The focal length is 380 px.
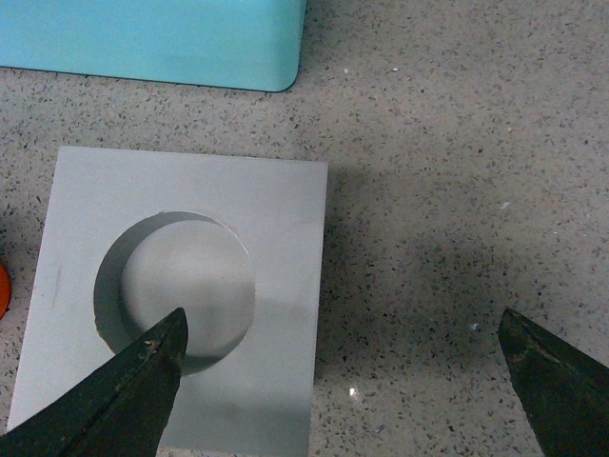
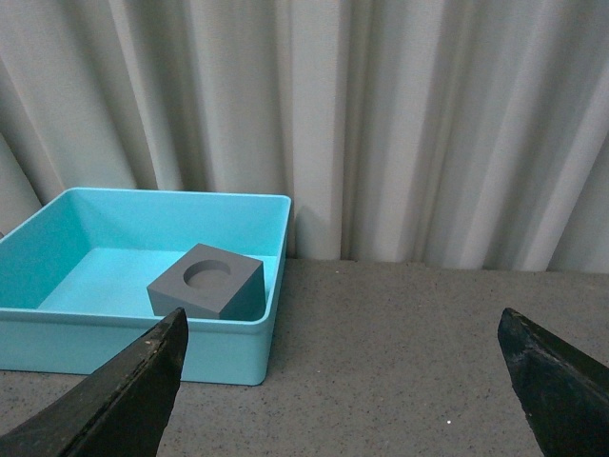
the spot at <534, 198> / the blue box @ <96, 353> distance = 57.2 cm
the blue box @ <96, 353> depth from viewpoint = 36.5 cm
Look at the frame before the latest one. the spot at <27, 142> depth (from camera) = 20.7 cm
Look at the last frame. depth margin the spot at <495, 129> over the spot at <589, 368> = 38.5 cm
